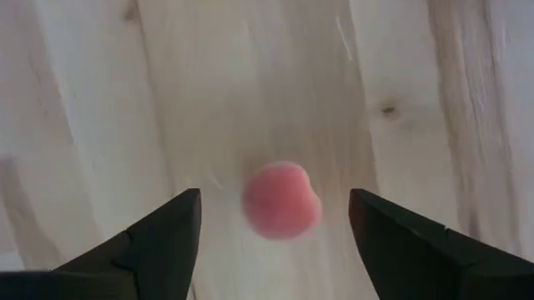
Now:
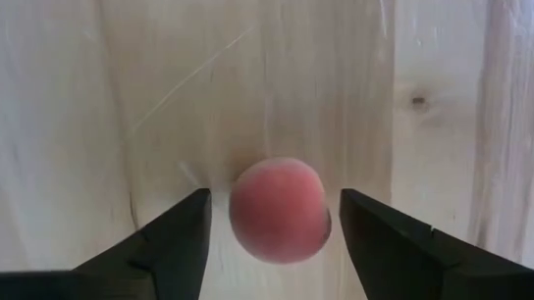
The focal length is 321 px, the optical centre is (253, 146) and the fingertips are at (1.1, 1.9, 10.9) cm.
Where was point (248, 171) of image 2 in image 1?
[255, 173]
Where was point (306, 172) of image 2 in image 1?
[298, 169]
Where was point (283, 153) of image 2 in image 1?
[282, 159]
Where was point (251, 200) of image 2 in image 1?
[255, 194]
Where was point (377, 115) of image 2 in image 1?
[355, 124]
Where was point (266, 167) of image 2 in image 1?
[266, 168]
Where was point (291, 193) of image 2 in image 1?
[284, 187]
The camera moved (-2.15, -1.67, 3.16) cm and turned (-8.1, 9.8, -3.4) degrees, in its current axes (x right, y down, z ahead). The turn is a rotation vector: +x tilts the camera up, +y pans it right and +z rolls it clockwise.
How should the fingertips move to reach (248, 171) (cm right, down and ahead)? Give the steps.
In image 1: (255, 173)
Lens distortion: small
Without the rotation = (255, 173) rotated by (8.1, -9.8, 3.4) degrees = (199, 126)
Parallax in x = 199 - 248 = -49 px
Pixels from centre = 199 - 253 = -54 px
Depth = (focal length * move right - pixels from centre * move ahead) / parallax = (321 * (-2.15) - (-54) * 3.16) / (-49) = (-690.15 - (-170.64)) / (-49) = -519.51 / (-49) = 10.6 cm
Right of the camera = (x - centre x) * depth / focal length = (248 - 253) * 10.6 / 321 = -0.2 cm
Down from the camera = (y - centre y) * depth / focal length = (171 - 146) * 10.6 / 321 = 0.8 cm
Offset = (right, down, depth) - fingertips = (-0.2, 0.8, 10.6) - (1.1, 1.9, 10.9) = (-1.3, -1.1, -0.3) cm
Between the fingers? maybe
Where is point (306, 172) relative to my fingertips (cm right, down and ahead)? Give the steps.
In image 1: (298, 169)
Lens distortion: small
Without the rotation = (298, 169) rotated by (8.1, -9.8, 3.4) degrees = (243, 124)
Parallax in x = 243 - 306 = -63 px
Pixels from centre = 243 - 253 = -10 px
Depth = (focal length * move right - pixels from centre * move ahead) / parallax = (321 * (-2.15) - (-10) * 3.16) / (-63) = (-690.15 - (-31.6)) / (-63) = -658.55 / (-63) = 10.5 cm
Right of the camera = (x - centre x) * depth / focal length = (306 - 253) * 10.5 / 321 = 1.7 cm
Down from the camera = (y - centre y) * depth / focal length = (172 - 146) * 10.5 / 321 = 0.9 cm
Offset = (right, down, depth) - fingertips = (1.7, 0.9, 10.5) - (1.1, 1.9, 10.9) = (0.6, -1.0, -0.4) cm
Between the fingers? maybe
